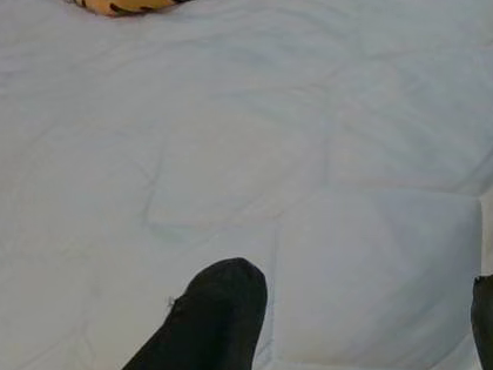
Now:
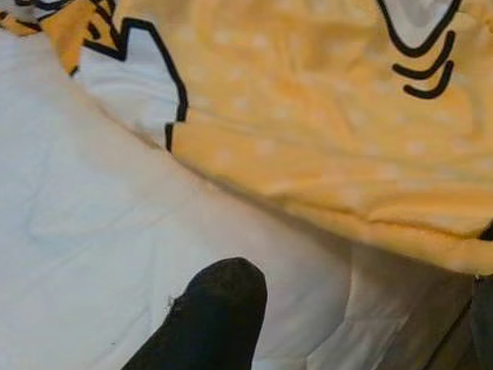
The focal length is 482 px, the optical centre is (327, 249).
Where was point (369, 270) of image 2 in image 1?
out of view
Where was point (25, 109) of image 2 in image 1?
[143, 100]
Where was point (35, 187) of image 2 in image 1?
[154, 176]
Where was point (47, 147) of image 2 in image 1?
[165, 137]
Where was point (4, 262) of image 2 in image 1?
[123, 248]
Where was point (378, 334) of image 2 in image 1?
out of view
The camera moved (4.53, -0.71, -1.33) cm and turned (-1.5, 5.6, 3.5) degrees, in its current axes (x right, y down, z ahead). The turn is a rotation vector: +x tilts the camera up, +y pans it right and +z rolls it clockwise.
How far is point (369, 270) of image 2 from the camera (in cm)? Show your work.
Match in image 1: out of view, so can't triangulate
Estimated depth ≈ 29.4 cm
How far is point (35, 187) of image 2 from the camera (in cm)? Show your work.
Match in image 1: (154, 176)
Lens distortion: small
Corrected for the turn = (154, 176) rotated by (1.5, -5.6, -3.5) degrees = (93, 172)
Shift in x = 93 - 35 = 58 px
Pixels from centre = 93 - 327 = -234 px
Depth = (focal length * move right - pixels from centre * move ahead) / shift = (482 * 4.53 - (-234) * (-1.33)) / 58 = (2183.46 - 311.22) / 58 = 1872.24 / 58 = 32.3 cm
